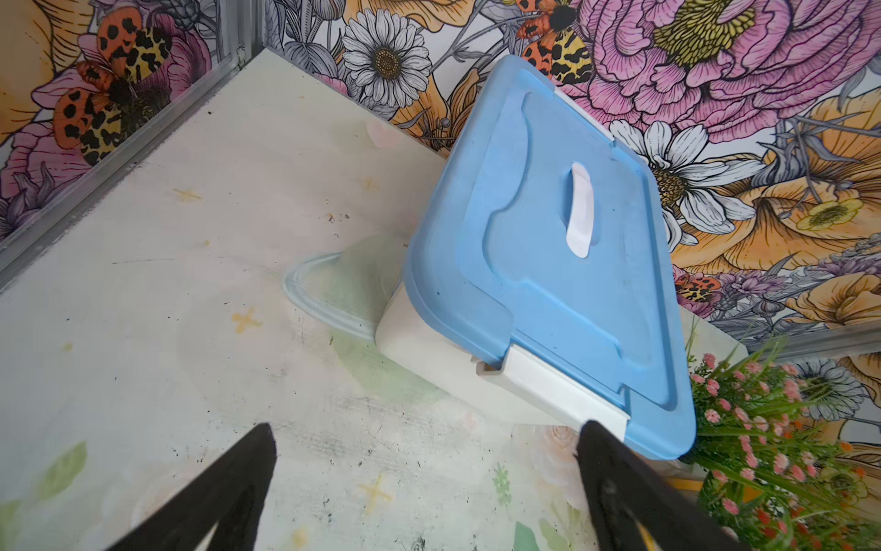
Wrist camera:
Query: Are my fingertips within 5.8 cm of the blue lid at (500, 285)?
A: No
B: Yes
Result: A
